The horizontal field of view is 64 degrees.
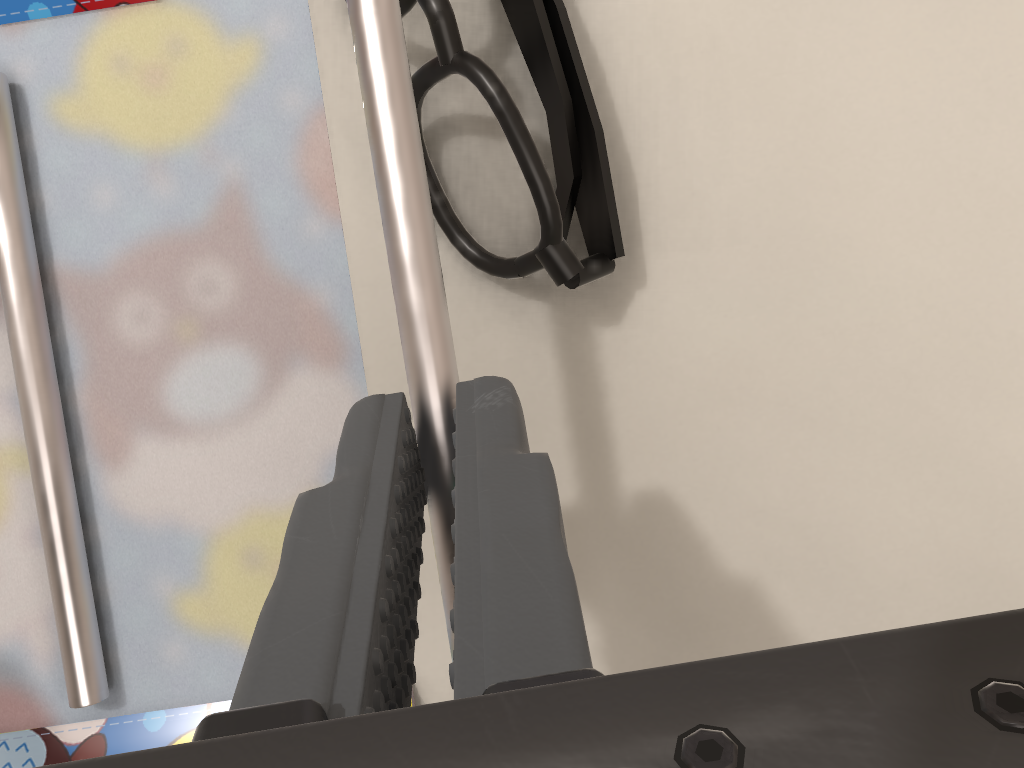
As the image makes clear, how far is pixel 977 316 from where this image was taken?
0.712ft

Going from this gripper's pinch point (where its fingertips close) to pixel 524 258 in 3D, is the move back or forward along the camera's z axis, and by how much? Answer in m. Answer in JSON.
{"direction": "forward", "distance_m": 0.048}

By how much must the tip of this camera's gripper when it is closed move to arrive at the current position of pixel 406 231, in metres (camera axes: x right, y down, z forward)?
(-0.006, -0.036, -0.004)

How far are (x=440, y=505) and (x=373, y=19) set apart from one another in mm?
88

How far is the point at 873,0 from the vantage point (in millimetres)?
216

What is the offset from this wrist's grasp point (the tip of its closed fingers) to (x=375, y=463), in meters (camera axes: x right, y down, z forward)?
(-0.008, 0.003, -0.026)

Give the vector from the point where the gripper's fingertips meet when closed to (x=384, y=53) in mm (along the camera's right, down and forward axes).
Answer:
(-10, -68, -5)

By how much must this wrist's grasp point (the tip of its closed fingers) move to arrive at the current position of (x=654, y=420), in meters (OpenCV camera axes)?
(0.051, 0.001, 0.066)

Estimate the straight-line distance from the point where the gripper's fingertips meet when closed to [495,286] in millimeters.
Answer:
75

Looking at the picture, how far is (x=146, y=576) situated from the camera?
0.220 m

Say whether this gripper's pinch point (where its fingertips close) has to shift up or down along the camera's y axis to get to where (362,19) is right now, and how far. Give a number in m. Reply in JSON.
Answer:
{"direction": "up", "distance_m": 0.074}

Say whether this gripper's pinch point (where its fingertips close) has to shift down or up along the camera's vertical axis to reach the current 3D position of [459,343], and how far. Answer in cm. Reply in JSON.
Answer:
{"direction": "up", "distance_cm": 2.0}

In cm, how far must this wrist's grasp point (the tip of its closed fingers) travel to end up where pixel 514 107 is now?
8.0

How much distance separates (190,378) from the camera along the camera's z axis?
0.219 metres

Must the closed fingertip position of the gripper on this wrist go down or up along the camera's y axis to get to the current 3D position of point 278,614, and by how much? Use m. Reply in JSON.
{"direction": "down", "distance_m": 0.018}

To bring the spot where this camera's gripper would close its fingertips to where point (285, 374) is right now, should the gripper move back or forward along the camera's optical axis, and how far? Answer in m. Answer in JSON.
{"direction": "forward", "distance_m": 0.067}

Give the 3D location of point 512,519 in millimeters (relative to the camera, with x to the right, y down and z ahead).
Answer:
(0, 17, 106)

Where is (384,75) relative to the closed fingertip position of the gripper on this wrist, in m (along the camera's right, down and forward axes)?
(-0.010, -0.064, -0.005)
